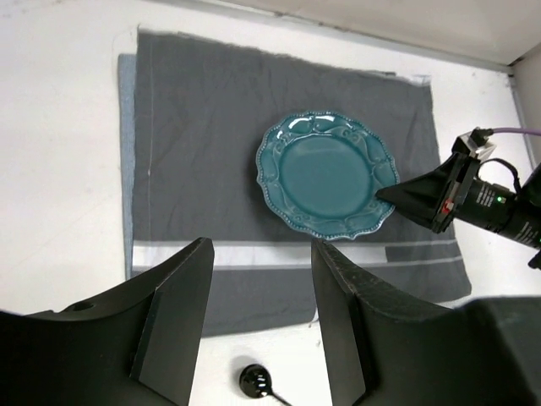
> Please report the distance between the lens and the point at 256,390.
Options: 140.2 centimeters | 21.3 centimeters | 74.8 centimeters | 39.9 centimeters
39.9 centimeters
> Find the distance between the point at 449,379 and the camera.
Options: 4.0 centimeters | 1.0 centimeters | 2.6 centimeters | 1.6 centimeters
4.0 centimeters
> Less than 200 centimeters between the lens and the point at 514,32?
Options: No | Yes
Yes
